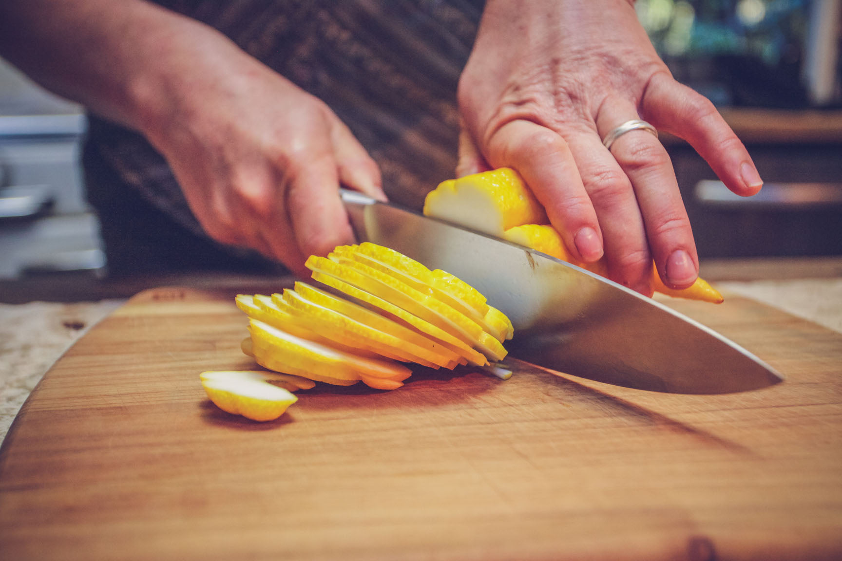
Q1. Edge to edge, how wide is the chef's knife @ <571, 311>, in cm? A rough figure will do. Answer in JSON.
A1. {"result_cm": 4}

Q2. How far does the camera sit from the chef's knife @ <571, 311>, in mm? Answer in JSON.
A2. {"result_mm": 300}

